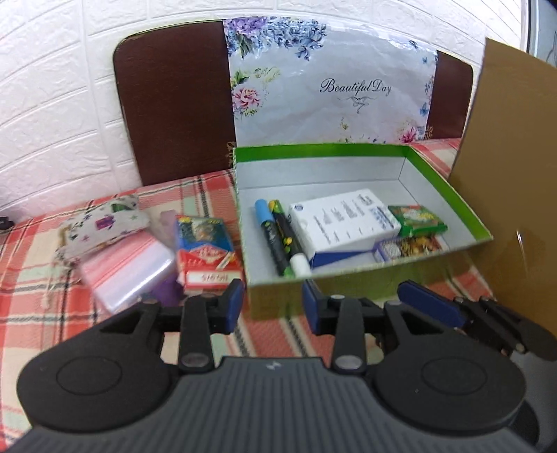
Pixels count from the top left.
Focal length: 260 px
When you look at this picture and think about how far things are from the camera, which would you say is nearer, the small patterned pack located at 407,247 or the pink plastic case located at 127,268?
The pink plastic case
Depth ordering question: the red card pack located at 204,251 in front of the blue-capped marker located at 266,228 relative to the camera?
Yes
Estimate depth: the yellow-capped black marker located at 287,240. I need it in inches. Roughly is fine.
11 inches
